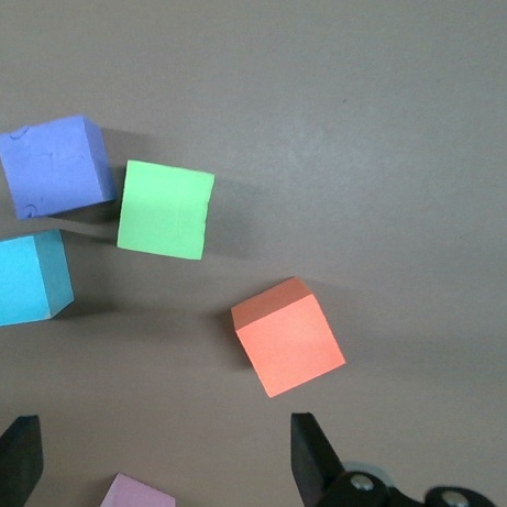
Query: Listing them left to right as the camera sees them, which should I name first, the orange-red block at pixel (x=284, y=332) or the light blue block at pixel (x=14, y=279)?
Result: The light blue block.
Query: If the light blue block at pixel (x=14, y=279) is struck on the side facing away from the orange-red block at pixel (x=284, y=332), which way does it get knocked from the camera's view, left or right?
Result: Right.
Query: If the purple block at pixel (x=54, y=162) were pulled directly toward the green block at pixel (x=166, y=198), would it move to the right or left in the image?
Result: Right.
